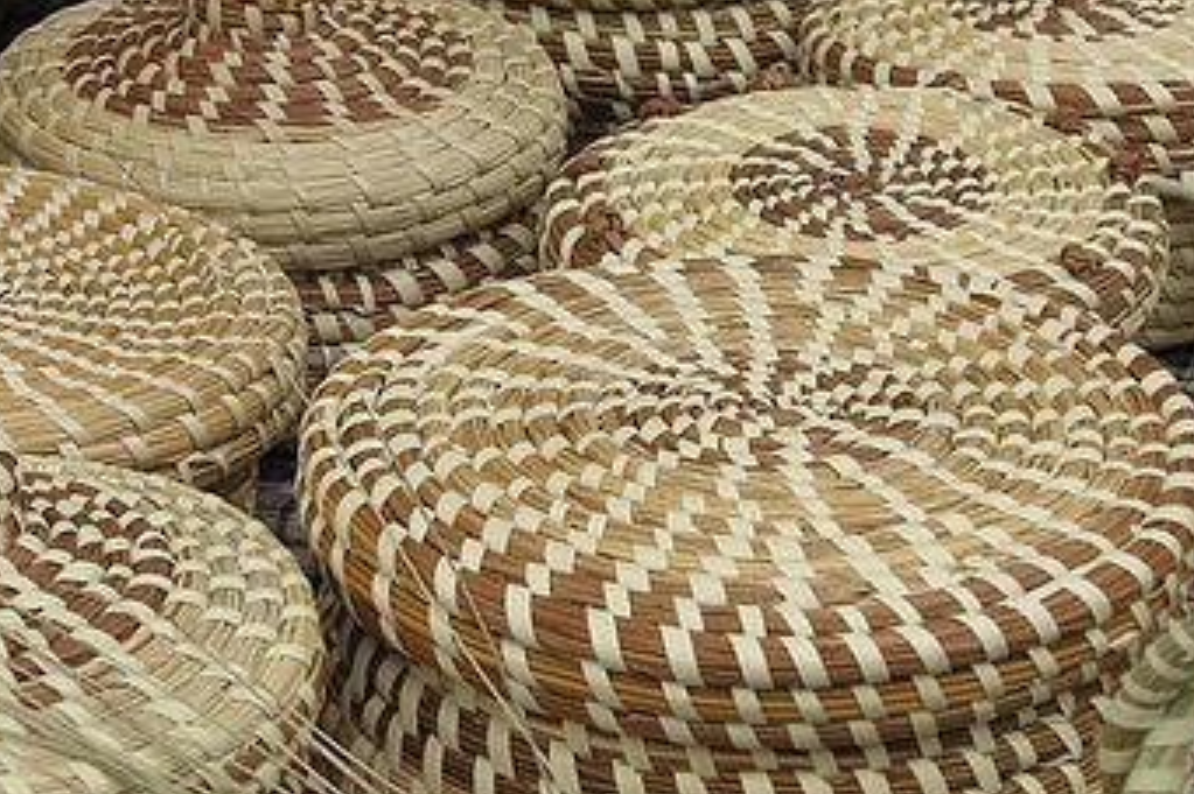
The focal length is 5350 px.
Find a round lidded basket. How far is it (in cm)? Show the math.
Location: (870, 194)
Edges: (561, 173), (1164, 222)
Size in the image = sqrt((1164 - 561)**2 + (222 - 173)**2) = 605 px
Real size ~ 18.6 cm
Distance = focal length * real size / size in the image = 5350 * 18.6 / 605 = 164.5 cm
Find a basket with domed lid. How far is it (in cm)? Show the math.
Location: (299, 120)
Edges: (12, 50), (544, 183)
Size in the image = sqrt((544 - 12)**2 + (183 - 50)**2) = 548 px
Real size ~ 17.5 cm
Distance = focal length * real size / size in the image = 5350 * 17.5 / 548 = 170.8 cm
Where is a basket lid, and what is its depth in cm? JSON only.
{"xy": [754, 494], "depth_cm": 140.5}
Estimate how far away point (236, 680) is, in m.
1.387
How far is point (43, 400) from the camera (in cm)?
152.8
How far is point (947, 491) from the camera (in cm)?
141.0
